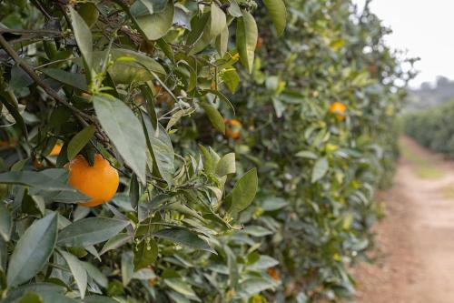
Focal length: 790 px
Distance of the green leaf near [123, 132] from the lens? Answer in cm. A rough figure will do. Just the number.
86
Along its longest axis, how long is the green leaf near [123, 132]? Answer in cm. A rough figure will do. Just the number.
10
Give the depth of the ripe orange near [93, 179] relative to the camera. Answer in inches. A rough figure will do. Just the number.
42
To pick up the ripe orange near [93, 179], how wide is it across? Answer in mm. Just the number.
73
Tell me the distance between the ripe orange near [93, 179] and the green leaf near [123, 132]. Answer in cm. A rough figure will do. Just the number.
22
